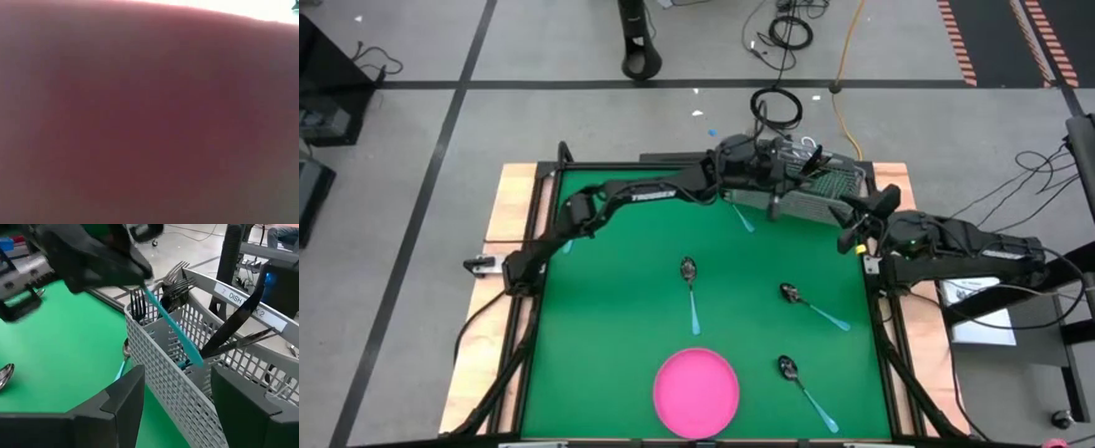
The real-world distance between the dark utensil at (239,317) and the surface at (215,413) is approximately 10.7 centimetres.
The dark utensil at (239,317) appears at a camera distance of 22.3 centimetres.
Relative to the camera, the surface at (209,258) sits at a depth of 355.2 centimetres.
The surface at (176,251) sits 390.1 centimetres from the camera.
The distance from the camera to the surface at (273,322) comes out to 20.3 centimetres.
